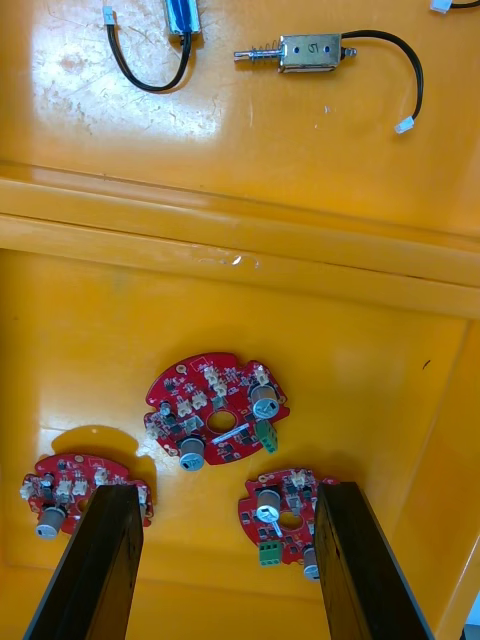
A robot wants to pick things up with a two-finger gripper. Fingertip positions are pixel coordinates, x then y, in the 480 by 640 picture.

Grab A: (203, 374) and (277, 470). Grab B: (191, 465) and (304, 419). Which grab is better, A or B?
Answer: B

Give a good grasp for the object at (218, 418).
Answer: [[221, 335], [284, 444]]

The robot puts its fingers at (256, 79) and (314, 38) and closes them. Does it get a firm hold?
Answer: No

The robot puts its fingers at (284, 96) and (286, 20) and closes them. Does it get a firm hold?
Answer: Yes

